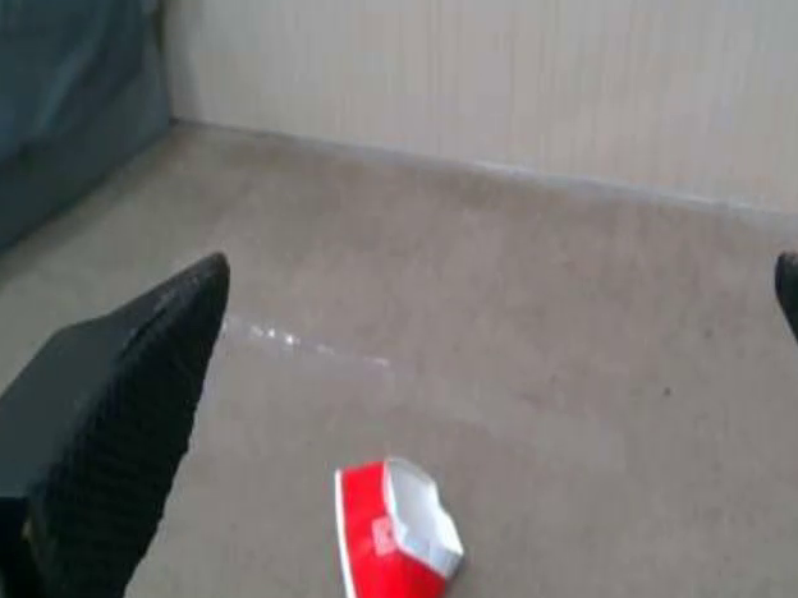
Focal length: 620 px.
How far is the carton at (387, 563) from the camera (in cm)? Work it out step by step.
Real size ≈ 10.6 cm
Opposite edges: (343, 571), (463, 552)
Apparent size = √((463 − 343)² + (571 − 552)²) = 121 px
Depth = focal length × real size / apparent size = 620 × 10.6 / 121 = 54.3 cm
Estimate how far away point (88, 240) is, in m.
0.95
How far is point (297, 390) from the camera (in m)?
0.72
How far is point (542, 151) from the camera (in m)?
1.07
